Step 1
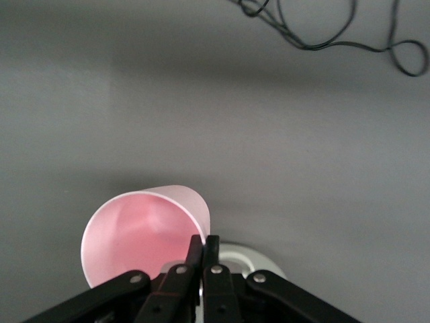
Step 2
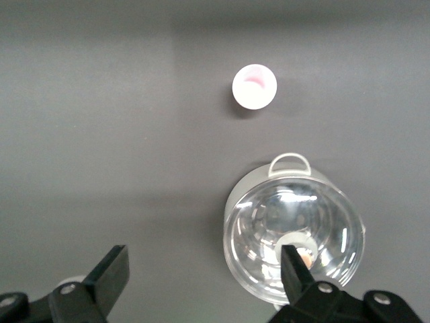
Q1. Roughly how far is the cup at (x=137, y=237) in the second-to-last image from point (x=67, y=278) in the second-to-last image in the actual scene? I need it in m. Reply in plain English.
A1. 0.357m

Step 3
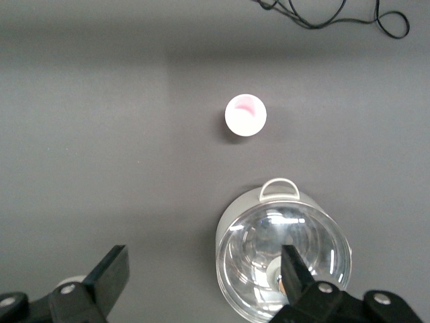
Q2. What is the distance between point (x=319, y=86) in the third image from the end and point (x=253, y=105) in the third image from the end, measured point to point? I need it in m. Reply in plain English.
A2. I get 0.116m.

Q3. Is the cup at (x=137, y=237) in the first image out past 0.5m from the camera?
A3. no

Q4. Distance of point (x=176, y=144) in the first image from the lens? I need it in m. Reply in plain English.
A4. It's about 0.440m away.

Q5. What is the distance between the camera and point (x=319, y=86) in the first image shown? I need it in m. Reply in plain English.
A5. 0.429m, roughly.

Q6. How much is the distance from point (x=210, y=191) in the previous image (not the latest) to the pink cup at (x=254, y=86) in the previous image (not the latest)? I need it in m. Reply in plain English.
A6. My estimate is 0.242m.

